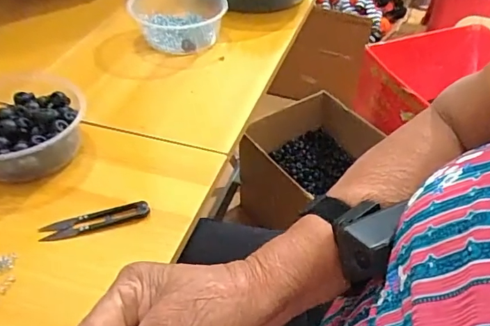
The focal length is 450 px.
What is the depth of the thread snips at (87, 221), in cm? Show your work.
Edges: (40, 238), (150, 210)
Real span ≈ 11.3 cm
Span in pixels = sqrt((150 - 40)^2 + (238 - 210)^2) = 114 px
Distance from the camera = focal length * real span / span in pixels = 450 * 11.3 / 114 = 44.6 cm
